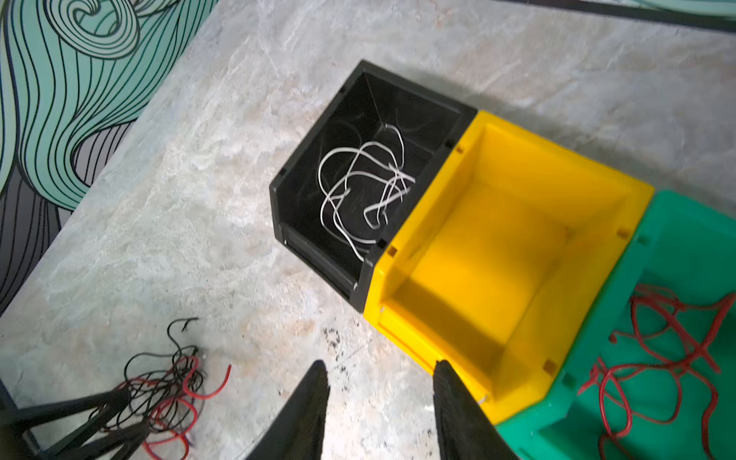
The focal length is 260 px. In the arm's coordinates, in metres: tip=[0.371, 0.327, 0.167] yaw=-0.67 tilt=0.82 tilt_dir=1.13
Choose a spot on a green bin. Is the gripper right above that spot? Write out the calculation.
Green bin: at (677, 222)
Where the gripper would land: (410, 345)
Offset right in the image ≈ 0.168 m
Offset up in the image ≈ 0.068 m
Image right, in the arm's axes = (cos(yaw), sin(yaw)) = (cos(-0.67), sin(-0.67)) = (0.784, -0.621)
Image up, in the arm's axes = (-sin(yaw), cos(yaw)) = (0.621, 0.784)
Move = offset right × image right + offset up × image up = 0.168 × (0.784, -0.621) + 0.068 × (0.621, 0.784) = (0.174, -0.051) m
New position = tip + move = (0.371, 0.327) + (0.174, -0.051) = (0.545, 0.276) m
Distance to move = √(0.174² + (-0.051)²) = 0.181 m
Lined up (within 0.02 m)? 0.181 ≥ 0.02, so no
